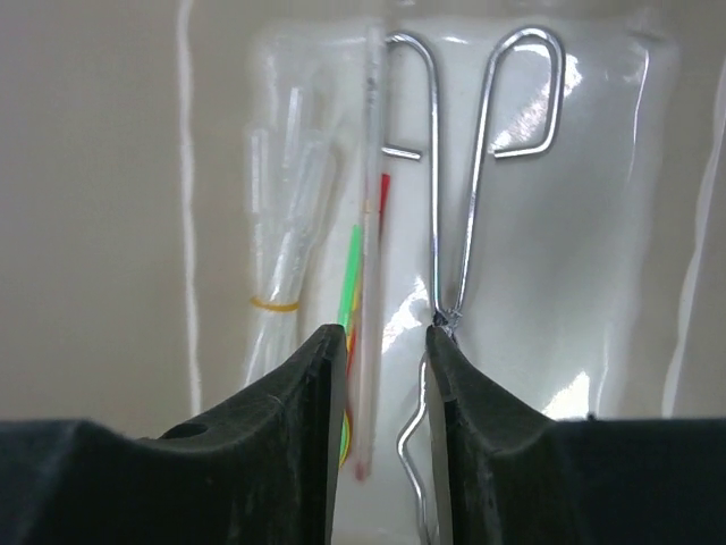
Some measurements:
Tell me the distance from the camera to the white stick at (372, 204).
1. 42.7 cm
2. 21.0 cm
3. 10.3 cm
2.

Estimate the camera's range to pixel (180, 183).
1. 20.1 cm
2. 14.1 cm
1.

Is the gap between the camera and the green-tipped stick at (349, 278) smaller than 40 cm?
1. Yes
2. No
1.

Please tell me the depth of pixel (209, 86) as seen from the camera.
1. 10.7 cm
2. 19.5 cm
2.

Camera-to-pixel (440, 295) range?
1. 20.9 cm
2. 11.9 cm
1.

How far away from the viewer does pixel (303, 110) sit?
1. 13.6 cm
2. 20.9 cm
2.

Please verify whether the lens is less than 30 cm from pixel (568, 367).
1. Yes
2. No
1.

